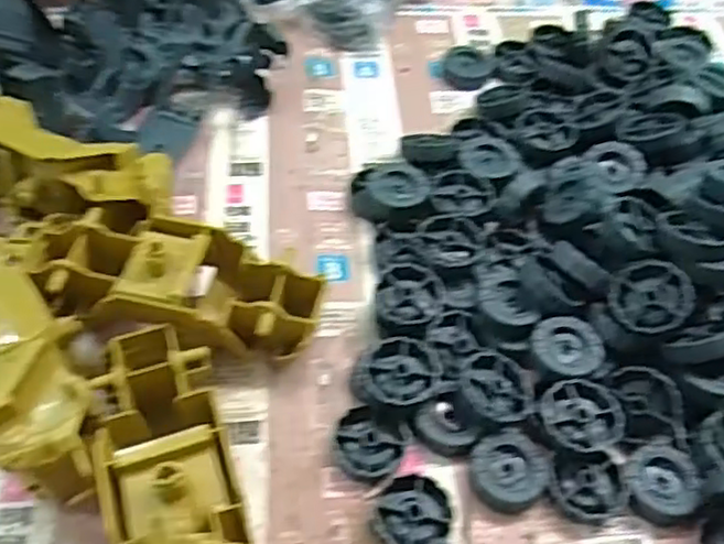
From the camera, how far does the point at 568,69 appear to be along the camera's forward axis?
571 mm

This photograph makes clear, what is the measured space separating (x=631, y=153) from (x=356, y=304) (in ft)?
0.671

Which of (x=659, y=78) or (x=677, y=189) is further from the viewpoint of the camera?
(x=659, y=78)

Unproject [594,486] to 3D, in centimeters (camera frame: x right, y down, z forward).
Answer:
(11.9, 11.0, 38.8)

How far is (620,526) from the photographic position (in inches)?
15.01

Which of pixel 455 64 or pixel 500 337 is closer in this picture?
pixel 500 337

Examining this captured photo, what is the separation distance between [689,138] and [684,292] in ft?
0.439

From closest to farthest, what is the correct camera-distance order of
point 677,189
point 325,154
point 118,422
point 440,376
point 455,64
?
point 118,422
point 440,376
point 677,189
point 325,154
point 455,64

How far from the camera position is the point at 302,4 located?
1.939 feet

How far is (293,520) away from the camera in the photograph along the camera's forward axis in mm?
373

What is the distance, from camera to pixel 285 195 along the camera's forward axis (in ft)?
1.642

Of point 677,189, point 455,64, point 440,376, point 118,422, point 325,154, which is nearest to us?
point 118,422

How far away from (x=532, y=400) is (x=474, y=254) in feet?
0.312

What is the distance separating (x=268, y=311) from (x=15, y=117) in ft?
0.703

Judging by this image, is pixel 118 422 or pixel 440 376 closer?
pixel 118 422

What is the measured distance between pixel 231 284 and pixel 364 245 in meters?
0.095

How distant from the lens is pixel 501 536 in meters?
0.373

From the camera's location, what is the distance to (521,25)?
62.3cm

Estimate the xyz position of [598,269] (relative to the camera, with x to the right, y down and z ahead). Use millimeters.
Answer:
(135, -2, 428)

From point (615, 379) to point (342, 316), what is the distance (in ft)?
0.513

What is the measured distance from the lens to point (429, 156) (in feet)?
1.659

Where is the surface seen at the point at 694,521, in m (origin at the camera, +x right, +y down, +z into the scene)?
(0.164, 0.123, 0.372)

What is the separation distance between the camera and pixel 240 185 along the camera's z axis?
1.639 ft
